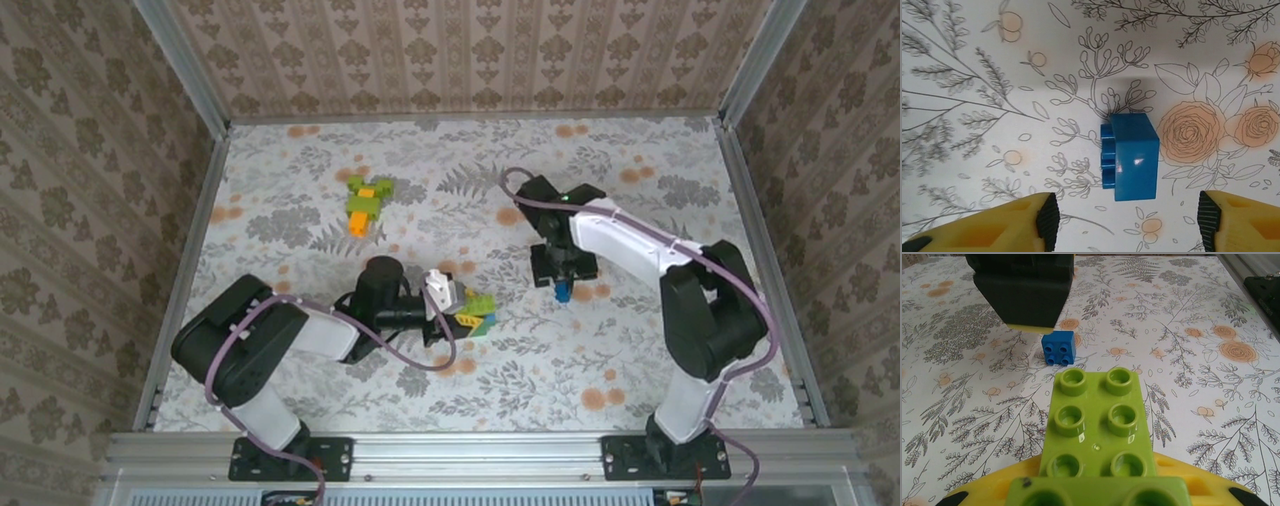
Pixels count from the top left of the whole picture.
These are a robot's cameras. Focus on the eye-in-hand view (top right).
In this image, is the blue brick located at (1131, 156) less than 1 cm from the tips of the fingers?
no
